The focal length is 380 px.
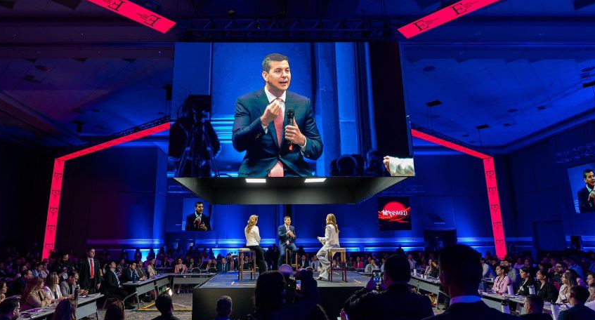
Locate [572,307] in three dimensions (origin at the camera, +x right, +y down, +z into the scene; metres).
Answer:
(3.00, 1.61, 4.30)

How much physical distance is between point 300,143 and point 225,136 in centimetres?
137

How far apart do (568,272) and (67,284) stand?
9.77 metres

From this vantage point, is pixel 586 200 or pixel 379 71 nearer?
pixel 379 71

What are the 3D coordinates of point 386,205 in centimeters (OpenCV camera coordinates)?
(465, 237, 2014)

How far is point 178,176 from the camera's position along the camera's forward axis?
6561 mm

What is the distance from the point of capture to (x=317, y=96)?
712cm

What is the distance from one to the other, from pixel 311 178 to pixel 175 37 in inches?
181

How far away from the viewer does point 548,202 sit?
18.2 metres

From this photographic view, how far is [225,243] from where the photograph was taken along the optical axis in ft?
61.6

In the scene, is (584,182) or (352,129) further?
(584,182)

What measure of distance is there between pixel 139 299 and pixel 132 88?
6.68 metres

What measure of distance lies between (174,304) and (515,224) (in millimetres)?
17707

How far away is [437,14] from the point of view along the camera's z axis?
654cm

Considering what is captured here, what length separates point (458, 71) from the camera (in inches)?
460

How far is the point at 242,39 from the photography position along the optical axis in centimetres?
785

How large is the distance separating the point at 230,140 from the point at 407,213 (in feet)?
50.5

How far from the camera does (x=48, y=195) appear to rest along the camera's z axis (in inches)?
704

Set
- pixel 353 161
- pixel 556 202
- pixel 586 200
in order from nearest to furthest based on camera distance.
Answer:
pixel 353 161 < pixel 586 200 < pixel 556 202

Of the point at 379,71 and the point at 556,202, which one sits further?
the point at 556,202

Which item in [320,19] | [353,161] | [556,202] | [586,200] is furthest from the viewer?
[556,202]

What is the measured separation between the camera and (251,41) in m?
7.47

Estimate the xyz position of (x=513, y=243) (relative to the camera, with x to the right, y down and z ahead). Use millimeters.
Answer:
(11092, 4293, 20097)
